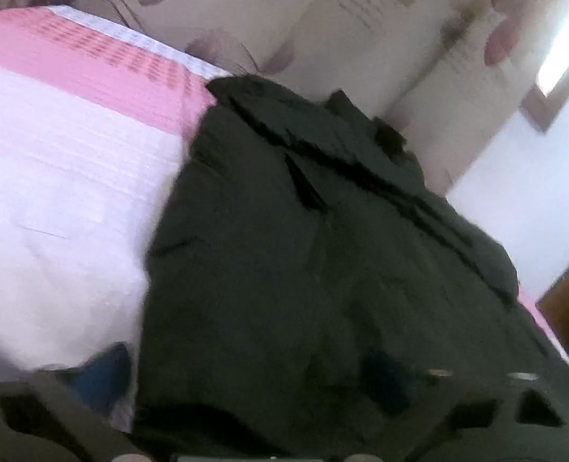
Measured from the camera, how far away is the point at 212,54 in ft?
2.20

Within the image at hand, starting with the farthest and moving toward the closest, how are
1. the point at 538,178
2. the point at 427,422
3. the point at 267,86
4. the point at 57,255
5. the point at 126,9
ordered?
the point at 538,178 → the point at 126,9 → the point at 267,86 → the point at 57,255 → the point at 427,422

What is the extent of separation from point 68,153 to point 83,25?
408mm

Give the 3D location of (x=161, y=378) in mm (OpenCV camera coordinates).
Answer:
(-45, 55, 135)

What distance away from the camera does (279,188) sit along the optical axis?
0.995 feet

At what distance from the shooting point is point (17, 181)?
163 millimetres

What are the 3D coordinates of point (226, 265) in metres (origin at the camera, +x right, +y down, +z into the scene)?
(-0.030, 0.018, 0.203)

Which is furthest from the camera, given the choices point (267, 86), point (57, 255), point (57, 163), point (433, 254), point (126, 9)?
point (126, 9)

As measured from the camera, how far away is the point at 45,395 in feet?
0.23

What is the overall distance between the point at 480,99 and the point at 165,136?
68.0 centimetres

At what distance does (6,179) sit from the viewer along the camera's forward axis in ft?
0.52

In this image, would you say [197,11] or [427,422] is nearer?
[427,422]

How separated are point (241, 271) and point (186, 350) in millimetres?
64

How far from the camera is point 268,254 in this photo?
23.1 cm

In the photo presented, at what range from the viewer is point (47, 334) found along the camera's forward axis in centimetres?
12.2

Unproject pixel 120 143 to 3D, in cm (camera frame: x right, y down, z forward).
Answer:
(-11.4, -6.3, 25.6)

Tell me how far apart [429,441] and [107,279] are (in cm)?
14.0

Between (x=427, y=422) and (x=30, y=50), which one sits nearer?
(x=427, y=422)

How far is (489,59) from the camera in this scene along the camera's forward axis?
0.65m

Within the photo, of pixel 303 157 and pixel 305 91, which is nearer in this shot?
pixel 303 157

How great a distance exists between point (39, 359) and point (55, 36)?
0.42 m

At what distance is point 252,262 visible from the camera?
21.8cm

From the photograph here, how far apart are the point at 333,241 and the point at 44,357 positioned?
222 millimetres
